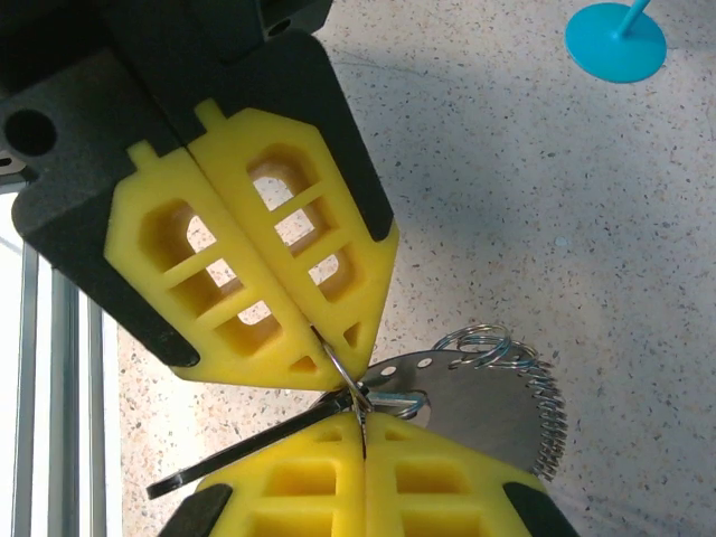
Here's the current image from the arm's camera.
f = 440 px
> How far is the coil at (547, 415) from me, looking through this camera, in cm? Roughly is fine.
15 cm.
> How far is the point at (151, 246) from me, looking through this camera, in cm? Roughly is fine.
7 cm.
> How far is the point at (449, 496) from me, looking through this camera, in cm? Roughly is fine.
6 cm.
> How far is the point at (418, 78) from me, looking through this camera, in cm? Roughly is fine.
32 cm.
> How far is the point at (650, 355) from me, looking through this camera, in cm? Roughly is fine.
26 cm.
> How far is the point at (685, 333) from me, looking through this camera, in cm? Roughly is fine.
26 cm.
